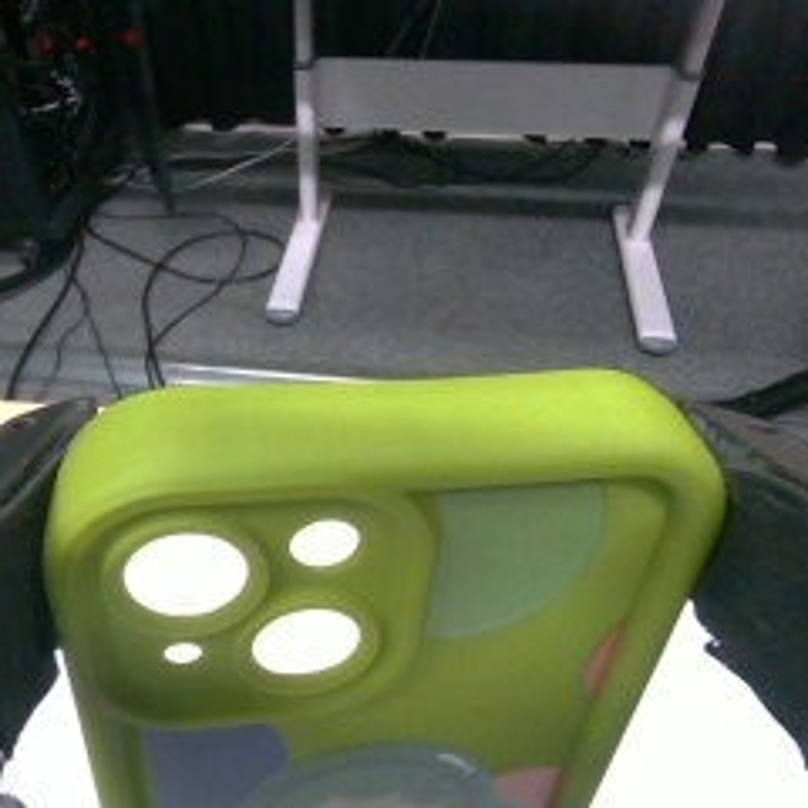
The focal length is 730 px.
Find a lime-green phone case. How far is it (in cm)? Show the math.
Position in the image: (372, 567)
Edges: (48, 589), (688, 589)
Size in the image = 688 - 48 = 640 px
True size: about 7.0 cm
Depth = focal length * true size / size in the image = 730 * 7.0 / 640 = 8.0 cm
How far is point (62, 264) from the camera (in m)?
1.711
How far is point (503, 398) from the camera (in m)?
0.077
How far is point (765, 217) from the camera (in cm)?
174.8
